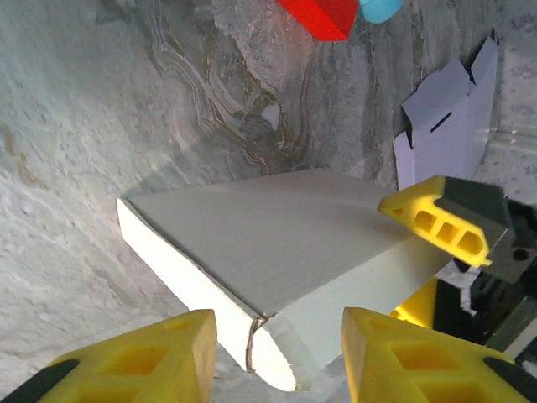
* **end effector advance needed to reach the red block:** 0.20 m
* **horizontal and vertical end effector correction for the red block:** right: 0.04 m, up: 0.09 m
